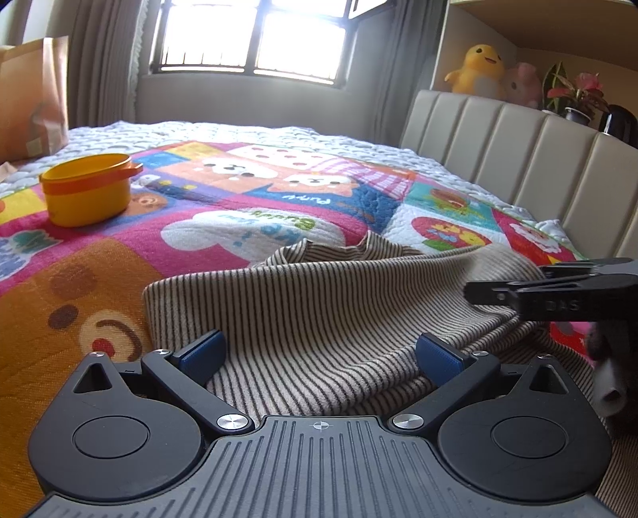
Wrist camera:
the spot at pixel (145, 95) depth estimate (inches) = 60
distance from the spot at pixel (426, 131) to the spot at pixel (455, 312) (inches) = 48
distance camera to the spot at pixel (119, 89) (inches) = 53
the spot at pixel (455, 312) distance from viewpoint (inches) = 7
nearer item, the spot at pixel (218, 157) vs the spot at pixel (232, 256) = spot at pixel (232, 256)
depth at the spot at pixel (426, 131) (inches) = 46
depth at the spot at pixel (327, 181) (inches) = 19
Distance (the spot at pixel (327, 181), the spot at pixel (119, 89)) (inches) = 72
